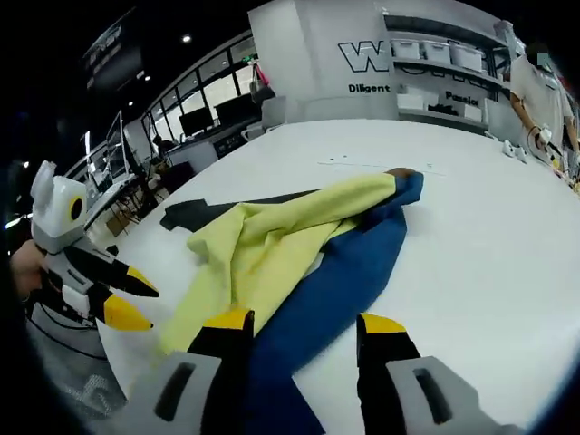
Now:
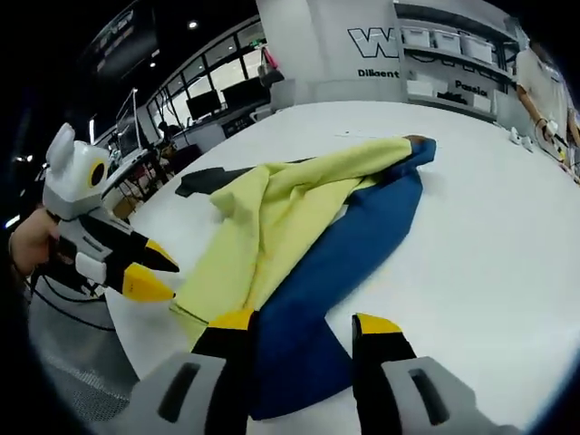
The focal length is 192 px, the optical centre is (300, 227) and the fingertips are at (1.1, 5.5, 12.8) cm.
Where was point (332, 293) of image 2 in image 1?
[306, 349]
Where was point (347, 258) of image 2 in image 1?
[324, 311]
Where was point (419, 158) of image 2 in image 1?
[403, 197]
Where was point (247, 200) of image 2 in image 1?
[220, 250]
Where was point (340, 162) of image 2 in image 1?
[317, 205]
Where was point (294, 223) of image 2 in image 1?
[270, 270]
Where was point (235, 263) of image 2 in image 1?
[209, 313]
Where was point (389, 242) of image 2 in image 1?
[369, 291]
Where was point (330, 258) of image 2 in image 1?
[305, 312]
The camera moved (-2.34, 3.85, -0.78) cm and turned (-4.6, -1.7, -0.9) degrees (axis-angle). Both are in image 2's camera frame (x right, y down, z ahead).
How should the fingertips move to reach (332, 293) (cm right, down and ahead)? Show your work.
Match in image 1: (306, 349)
Lens distortion: too large to triangulate
Depth by eye: about 14.3 cm
Right of the camera: about 2.4 cm
Down from the camera: about 5.2 cm
Offset = (right, down, depth) - fingertips = (2.4, 5.2, 14.3) - (1.1, 5.5, 12.8) = (1.3, -0.3, 1.5) cm
Would the fingertips close on that exact spot? no
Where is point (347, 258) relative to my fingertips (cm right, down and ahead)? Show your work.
Match in image 1: (324, 311)
Lens distortion: too large to triangulate
Depth by eye: about 16.1 cm
Right of the camera = (x - centre x) * depth / focal length = (347 - 300) * 16.1 / 192 = 3.9 cm
Down from the camera = (y - centre y) * depth / focal length = (258 - 227) * 16.1 / 192 = 2.6 cm
Offset = (right, down, depth) - fingertips = (3.9, 2.6, 16.1) - (1.1, 5.5, 12.8) = (2.8, -2.9, 3.3) cm
Would the fingertips close on that exact spot? no
